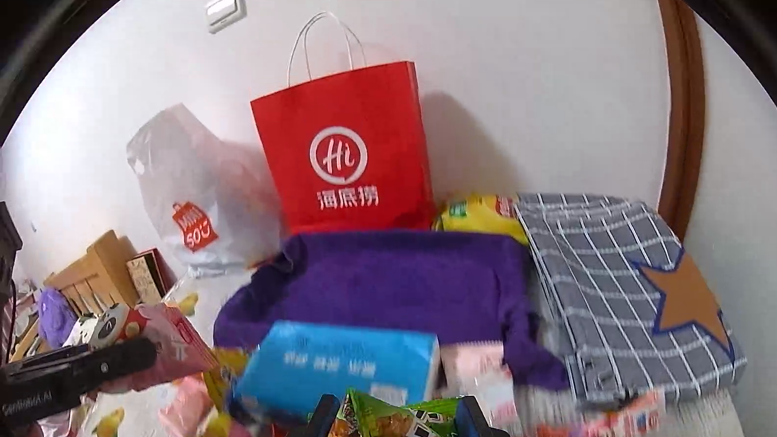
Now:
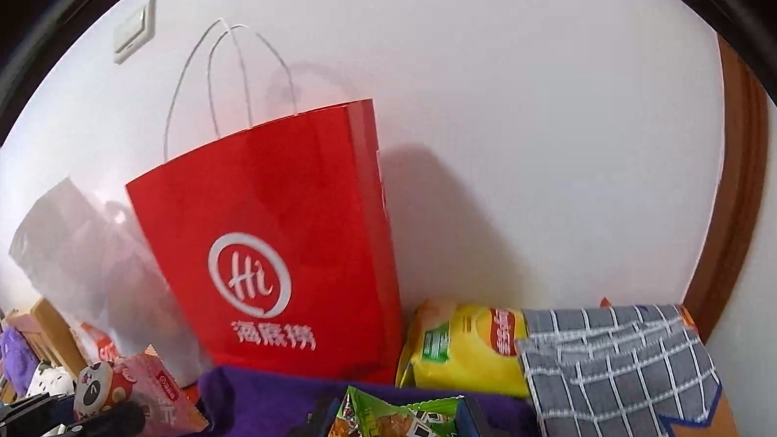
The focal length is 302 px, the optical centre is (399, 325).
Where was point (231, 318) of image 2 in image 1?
[317, 189]
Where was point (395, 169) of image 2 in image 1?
[427, 106]
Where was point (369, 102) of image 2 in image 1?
[412, 63]
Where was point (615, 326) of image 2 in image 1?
[586, 202]
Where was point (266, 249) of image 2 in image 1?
[353, 136]
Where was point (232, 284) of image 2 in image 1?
[325, 162]
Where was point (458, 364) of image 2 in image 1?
[474, 219]
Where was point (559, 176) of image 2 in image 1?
[535, 108]
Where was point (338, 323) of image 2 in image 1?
[395, 182]
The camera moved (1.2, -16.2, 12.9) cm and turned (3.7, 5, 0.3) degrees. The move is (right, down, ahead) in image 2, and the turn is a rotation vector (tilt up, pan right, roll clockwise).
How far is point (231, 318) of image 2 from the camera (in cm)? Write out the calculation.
In image 1: (317, 189)
Lens distortion: too large to triangulate
Depth by eye ≈ 26.2 cm
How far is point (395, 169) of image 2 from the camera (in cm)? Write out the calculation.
In image 1: (427, 106)
Lens distortion: too large to triangulate
Depth by eye ≈ 27.6 cm
